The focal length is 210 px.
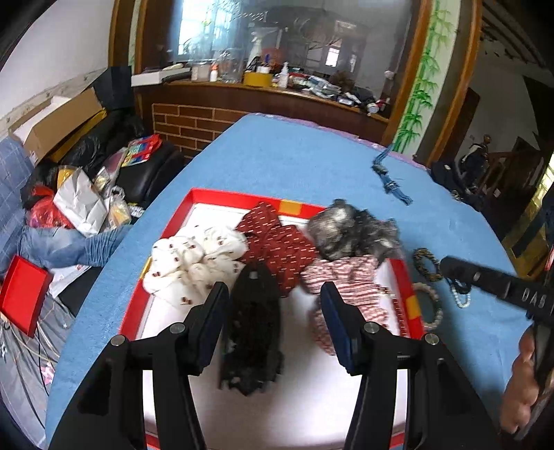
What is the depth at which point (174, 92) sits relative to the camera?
2.395ft

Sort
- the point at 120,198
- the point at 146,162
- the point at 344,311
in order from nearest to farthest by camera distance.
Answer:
the point at 344,311 < the point at 120,198 < the point at 146,162

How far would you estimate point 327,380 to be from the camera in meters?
0.14

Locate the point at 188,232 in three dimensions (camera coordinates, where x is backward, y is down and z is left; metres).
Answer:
(-0.191, 0.000, 0.083)

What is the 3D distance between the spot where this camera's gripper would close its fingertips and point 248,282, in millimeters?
39

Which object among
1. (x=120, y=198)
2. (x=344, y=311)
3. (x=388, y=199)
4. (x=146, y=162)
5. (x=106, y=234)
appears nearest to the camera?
(x=344, y=311)

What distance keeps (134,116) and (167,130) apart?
0.759 feet

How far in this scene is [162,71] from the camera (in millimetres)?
645

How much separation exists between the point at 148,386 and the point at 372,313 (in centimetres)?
19.7

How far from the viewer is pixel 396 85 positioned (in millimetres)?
612

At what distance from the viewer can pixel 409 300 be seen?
0.19 m

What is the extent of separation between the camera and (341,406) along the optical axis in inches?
5.00

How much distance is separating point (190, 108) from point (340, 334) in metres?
0.99

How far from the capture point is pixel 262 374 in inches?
5.05

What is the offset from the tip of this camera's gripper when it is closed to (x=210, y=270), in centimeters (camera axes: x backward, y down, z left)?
(-3.6, -0.3, 5.3)

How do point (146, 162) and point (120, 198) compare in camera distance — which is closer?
point (120, 198)

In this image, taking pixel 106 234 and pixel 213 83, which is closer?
pixel 106 234

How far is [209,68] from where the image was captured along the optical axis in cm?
64.2

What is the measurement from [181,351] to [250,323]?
8.4 cm

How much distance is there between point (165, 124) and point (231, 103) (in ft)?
1.31

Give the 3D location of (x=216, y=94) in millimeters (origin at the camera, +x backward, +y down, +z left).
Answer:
(-704, -553, 236)

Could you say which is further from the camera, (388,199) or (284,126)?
(284,126)

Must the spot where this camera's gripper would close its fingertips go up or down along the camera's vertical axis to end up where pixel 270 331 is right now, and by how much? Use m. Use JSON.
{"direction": "down", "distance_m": 0.039}

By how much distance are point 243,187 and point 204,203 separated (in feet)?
0.26

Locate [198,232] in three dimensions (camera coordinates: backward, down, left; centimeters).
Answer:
(-18.8, 0.1, 7.1)

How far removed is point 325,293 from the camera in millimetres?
107

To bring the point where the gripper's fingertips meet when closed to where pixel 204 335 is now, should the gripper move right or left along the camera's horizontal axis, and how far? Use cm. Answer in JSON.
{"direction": "left", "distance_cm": 2.8}
